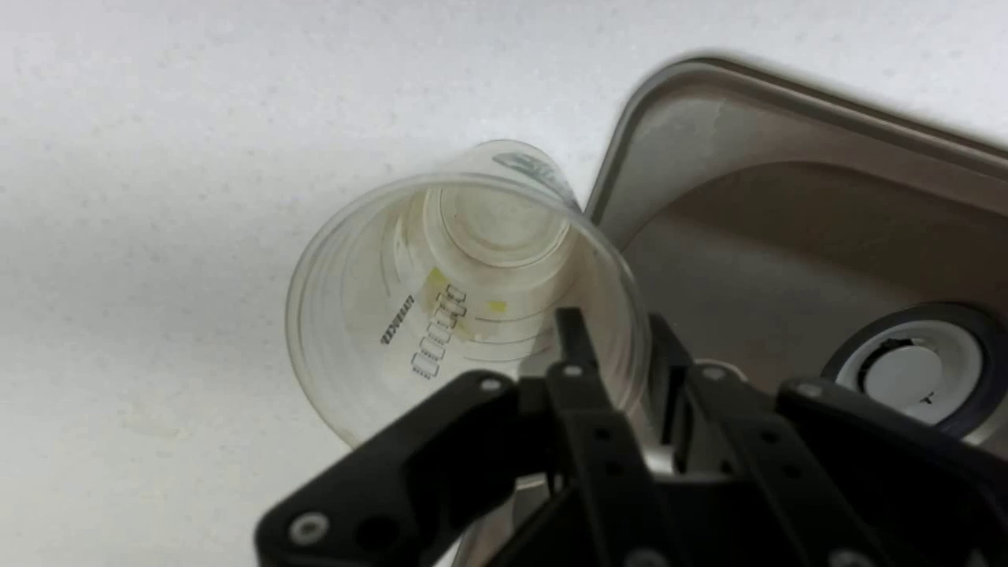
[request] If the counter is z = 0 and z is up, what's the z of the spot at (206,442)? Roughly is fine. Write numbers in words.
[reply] zero centimetres
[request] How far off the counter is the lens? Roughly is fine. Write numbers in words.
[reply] twenty-eight centimetres
